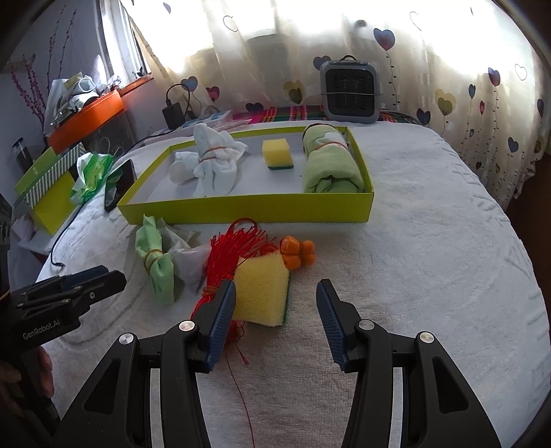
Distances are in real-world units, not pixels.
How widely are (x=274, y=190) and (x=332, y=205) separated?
0.245 ft

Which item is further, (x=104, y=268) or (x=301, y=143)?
(x=301, y=143)

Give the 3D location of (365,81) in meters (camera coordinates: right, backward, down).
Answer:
(0.171, -0.294, -0.279)

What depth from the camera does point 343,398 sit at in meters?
0.090

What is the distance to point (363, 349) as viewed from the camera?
66mm

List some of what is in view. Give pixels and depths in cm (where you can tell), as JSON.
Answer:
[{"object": "yellow sponge", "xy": [276, 153], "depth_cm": 22.7}, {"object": "band", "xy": [147, 257]}, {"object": "red tassel", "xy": [234, 255], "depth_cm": 15.3}, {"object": "yellow-green tray", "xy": [241, 209], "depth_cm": 18.2}, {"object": "rolled green towel", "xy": [329, 165], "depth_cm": 16.7}, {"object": "small grey heater", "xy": [350, 91], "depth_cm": 32.2}]

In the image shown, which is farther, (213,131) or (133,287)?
(213,131)

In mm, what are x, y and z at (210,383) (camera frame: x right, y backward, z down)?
(-41, -106, 98)

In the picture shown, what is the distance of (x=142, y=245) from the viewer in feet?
0.529

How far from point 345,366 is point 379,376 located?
0.054 ft

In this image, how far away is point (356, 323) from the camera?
7.6cm

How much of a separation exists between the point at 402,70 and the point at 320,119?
0.930 ft

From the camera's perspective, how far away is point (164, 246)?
0.550ft

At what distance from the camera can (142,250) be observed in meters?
0.156

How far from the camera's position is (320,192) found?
177 millimetres

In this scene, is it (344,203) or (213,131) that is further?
(213,131)

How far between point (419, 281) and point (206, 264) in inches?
6.46

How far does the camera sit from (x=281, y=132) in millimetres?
269
